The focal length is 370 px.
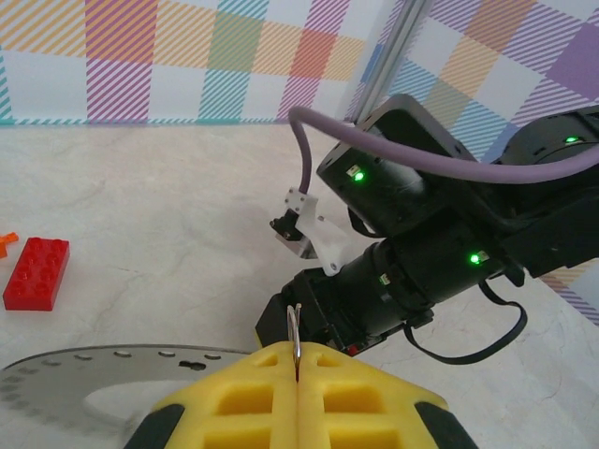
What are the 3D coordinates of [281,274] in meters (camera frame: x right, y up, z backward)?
(-0.015, -0.055, -0.418)

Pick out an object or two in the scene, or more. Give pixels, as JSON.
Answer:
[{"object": "keyring", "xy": [295, 337]}]

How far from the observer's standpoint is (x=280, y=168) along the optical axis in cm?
58.9

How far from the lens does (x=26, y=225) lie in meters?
0.351

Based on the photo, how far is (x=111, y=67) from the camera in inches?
19.85

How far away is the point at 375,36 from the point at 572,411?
72.4 centimetres

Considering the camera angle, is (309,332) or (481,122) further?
(481,122)

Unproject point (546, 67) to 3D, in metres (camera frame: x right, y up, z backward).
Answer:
(0.433, 0.271, -0.624)

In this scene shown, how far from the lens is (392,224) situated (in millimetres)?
214

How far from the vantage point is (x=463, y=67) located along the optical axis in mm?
724

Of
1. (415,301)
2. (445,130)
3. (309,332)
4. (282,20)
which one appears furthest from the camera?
(282,20)

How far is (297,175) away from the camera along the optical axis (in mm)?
592

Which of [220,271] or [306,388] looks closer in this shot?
[306,388]

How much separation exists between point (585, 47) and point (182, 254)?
2.270 ft

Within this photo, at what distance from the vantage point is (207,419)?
61 millimetres

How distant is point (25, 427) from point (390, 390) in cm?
27.7

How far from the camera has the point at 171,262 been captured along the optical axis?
378mm
